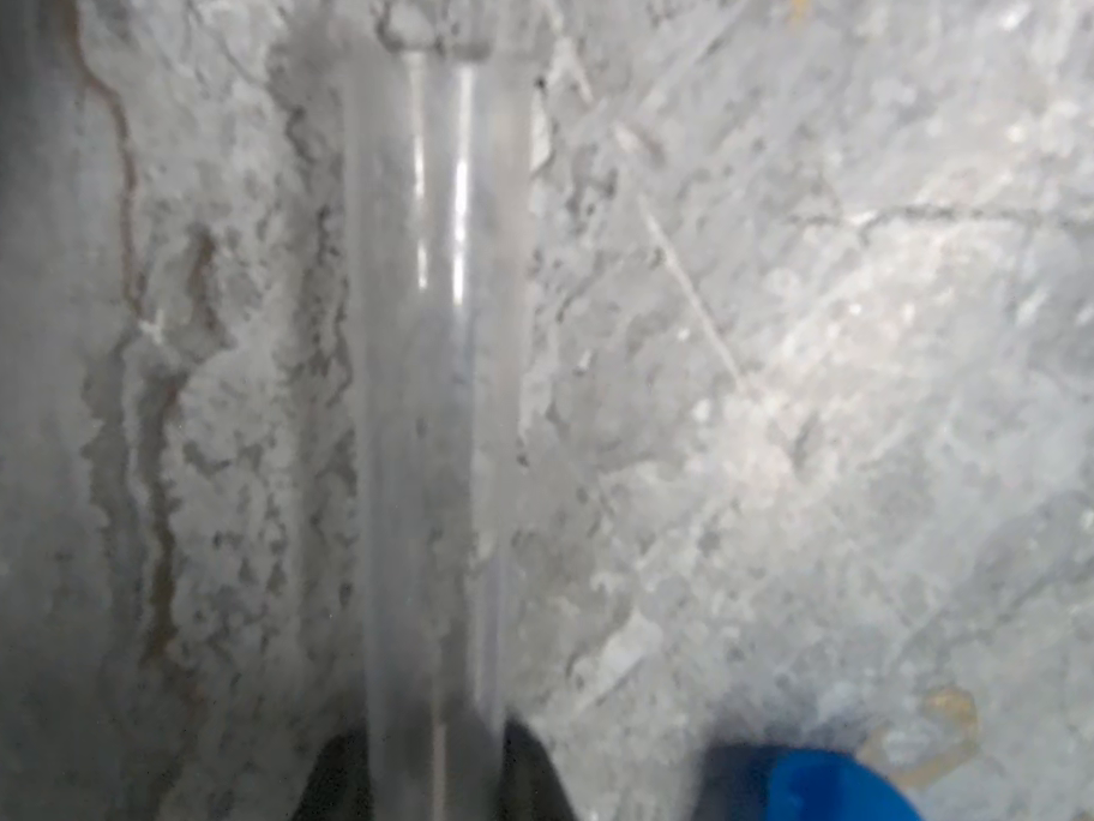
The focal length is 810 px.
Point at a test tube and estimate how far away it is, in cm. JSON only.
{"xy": [434, 691], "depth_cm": 8.3}
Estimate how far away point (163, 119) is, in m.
0.069
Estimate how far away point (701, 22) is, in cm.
6.5
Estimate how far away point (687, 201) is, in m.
0.070
